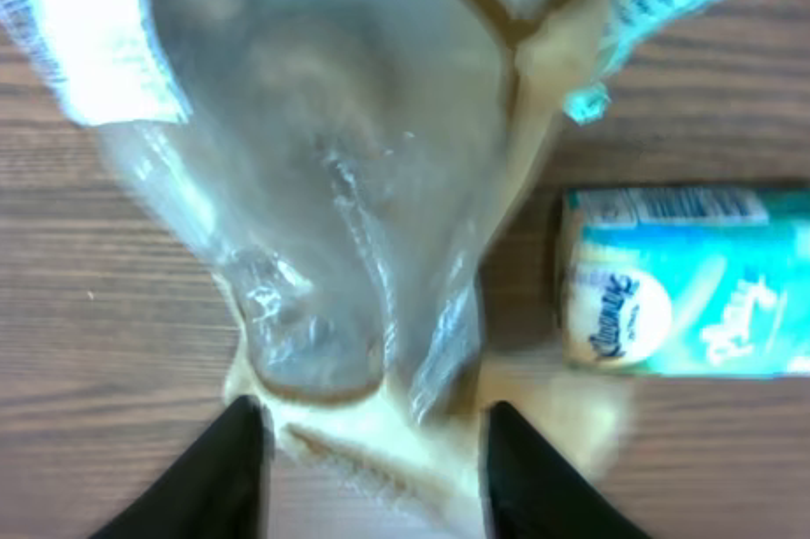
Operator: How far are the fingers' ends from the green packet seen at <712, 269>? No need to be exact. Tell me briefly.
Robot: 98 mm from the fingertips.
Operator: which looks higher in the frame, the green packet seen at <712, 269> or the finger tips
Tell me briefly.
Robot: In the frame, the green packet seen at <712, 269> appears higher than the finger tips.
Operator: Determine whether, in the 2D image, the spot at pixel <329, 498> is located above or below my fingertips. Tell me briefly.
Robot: In the 2D image, the spot at pixel <329, 498> is below the fingertips.
